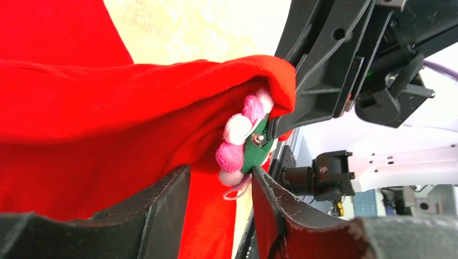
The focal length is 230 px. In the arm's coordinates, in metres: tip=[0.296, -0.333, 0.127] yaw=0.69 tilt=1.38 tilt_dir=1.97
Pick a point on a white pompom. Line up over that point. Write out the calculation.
White pompom: at (239, 125)
Going straight down, the gripper lands at: (220, 168)
Offset right in the picture ≈ -0.021 m (measured parallel to the ground, though from here the point appears right of the landing spot)
Offset up in the picture ≈ 0.016 m
Picture right, in the arm's axes = (cos(yaw), sin(yaw)) = (cos(0.69), sin(0.69)) = (0.771, 0.637)
Picture up, in the arm's axes = (-sin(yaw), cos(yaw)) = (-0.637, 0.771)
Move = offset right × picture right + offset up × picture up = -0.021 × (0.771, 0.637) + 0.016 × (-0.637, 0.771) = (-0.026, -0.001) m
New position = tip + move = (0.296, -0.333) + (-0.026, -0.001) = (0.270, -0.334) m
Length of the move = √((-0.026)² + (-0.001)²) = 0.026 m
Already lined up (within 0.02 m)? 0.026 ≥ 0.02, so no
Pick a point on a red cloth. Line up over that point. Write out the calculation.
Red cloth: at (108, 121)
Going straight down, the gripper lands at: (220, 168)
Offset right in the picture ≈ -0.060 m
Offset up in the picture ≈ 0.018 m
Picture right, in the arm's axes = (cos(yaw), sin(yaw)) = (cos(0.69), sin(0.69)) = (0.771, 0.637)
Picture up, in the arm's axes = (-sin(yaw), cos(yaw)) = (-0.637, 0.771)
Move = offset right × picture right + offset up × picture up = -0.060 × (0.771, 0.637) + 0.018 × (-0.637, 0.771) = (-0.058, -0.024) m
New position = tip + move = (0.296, -0.333) + (-0.058, -0.024) = (0.238, -0.357) m
Length of the move = √((-0.058)² + (-0.024)²) = 0.063 m
Already lined up (within 0.02 m)? 0.063 ≥ 0.02, so no
